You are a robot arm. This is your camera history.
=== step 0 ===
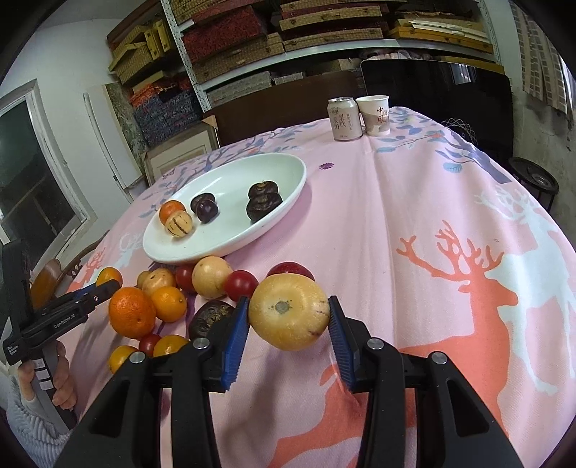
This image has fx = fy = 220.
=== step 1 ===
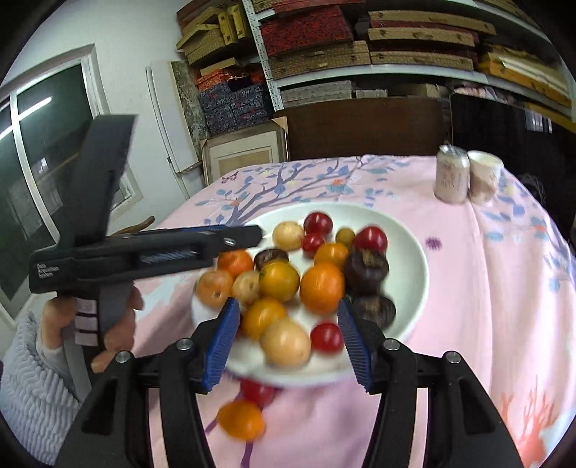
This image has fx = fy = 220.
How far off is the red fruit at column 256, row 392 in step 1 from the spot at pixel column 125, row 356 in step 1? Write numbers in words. twelve centimetres
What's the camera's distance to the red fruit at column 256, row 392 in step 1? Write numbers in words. fifteen centimetres
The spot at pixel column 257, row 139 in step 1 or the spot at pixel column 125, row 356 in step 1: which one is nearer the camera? the spot at pixel column 125, row 356 in step 1
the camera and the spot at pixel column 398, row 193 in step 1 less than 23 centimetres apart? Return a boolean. false
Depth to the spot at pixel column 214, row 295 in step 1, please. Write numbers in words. twenty-two centimetres
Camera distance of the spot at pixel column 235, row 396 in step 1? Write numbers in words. sixteen centimetres
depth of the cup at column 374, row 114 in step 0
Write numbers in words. thirty-seven centimetres
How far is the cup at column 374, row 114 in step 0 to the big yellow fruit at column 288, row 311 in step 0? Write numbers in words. forty-three centimetres
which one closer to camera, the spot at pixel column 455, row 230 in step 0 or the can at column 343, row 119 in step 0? the spot at pixel column 455, row 230 in step 0
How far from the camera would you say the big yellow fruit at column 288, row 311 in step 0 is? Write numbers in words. ten centimetres
